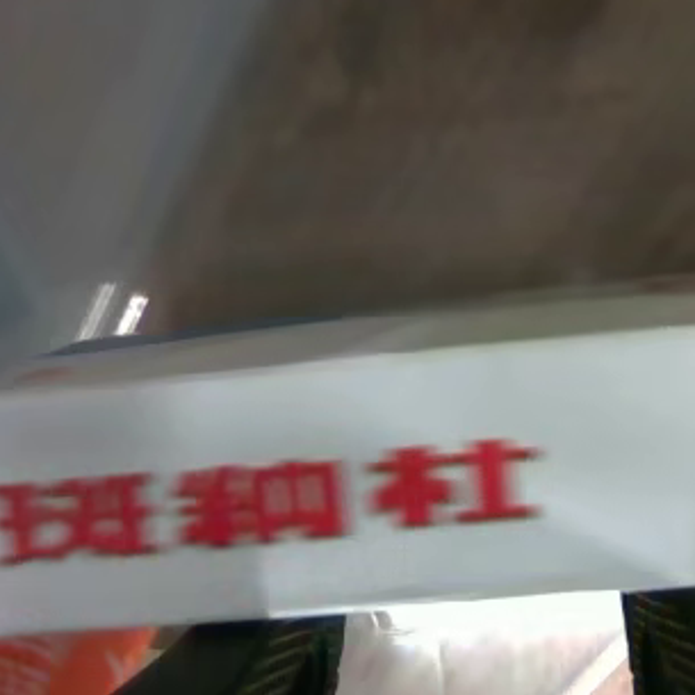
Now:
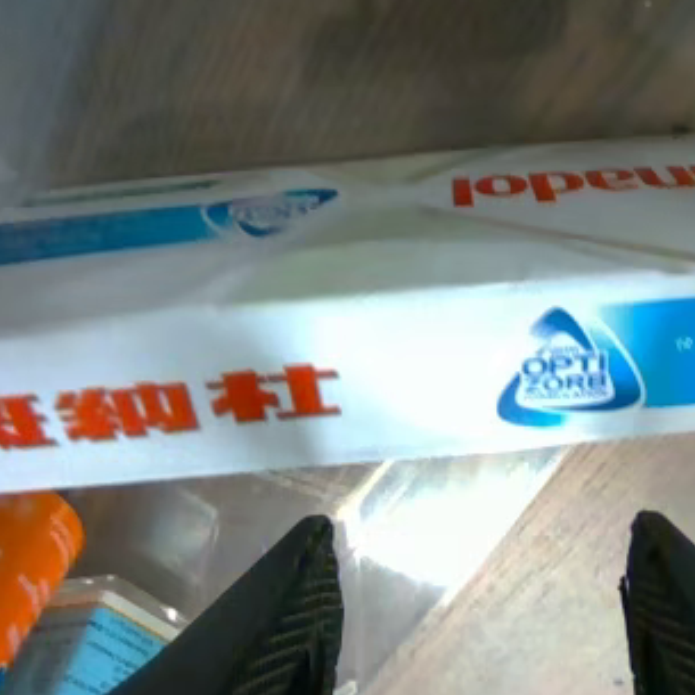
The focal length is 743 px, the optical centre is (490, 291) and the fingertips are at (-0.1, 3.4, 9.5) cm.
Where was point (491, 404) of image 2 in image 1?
out of view
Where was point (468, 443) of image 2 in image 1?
out of view
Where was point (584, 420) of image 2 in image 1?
out of view
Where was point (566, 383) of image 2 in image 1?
out of view
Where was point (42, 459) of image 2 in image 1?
[141, 575]
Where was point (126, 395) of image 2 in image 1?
[263, 478]
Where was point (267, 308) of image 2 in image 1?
[457, 355]
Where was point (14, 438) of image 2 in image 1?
[112, 541]
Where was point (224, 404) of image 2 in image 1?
[386, 497]
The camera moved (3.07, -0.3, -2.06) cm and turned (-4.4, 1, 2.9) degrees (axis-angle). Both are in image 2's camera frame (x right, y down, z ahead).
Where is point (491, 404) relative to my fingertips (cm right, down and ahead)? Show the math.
In image 1: out of view, so can't triangulate
Estimated depth ≈ 8.7 cm
Right of the camera = (x − centre x) × depth ÷ focal length = (491 − 490) × 8.7 ÷ 743 = 0.0 cm
Down from the camera = (y − centre y) × depth ÷ focal length = (404 − 291) × 8.7 ÷ 743 = 1.3 cm
From the fingertips = (right, down, depth) − fingertips = (0.0, 1.3, 8.7) − (-0.1, 3.4, 9.5) = (0.1, -2.1, -0.8) cm
Between the fingers? no
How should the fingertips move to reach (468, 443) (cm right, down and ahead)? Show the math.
In image 1: out of view, so can't triangulate
Estimated depth ≈ 9.0 cm
Right of the camera = (x − centre x) × depth ÷ focal length = (468 − 490) × 9.0 ÷ 743 = -0.3 cm
Down from the camera = (y − centre y) × depth ÷ focal length = (443 − 291) × 9.0 ÷ 743 = 1.8 cm
From the fingertips = (right, down, depth) − fingertips = (-0.3, 1.8, 9.0) − (-0.1, 3.4, 9.5) = (-0.2, -1.6, -0.5) cm
Between the fingers? maybe
